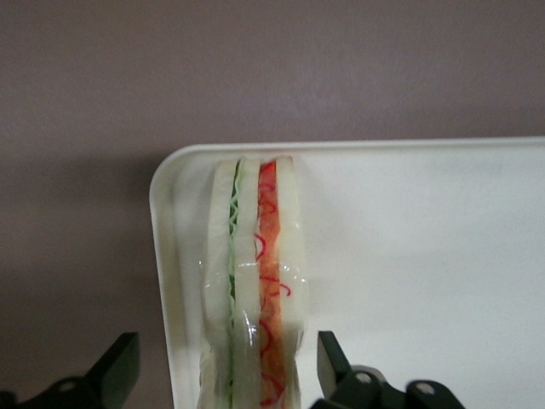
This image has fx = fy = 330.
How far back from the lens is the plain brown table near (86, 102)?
20.6cm
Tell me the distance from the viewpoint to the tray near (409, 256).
23.9cm
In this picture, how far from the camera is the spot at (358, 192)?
22.7cm
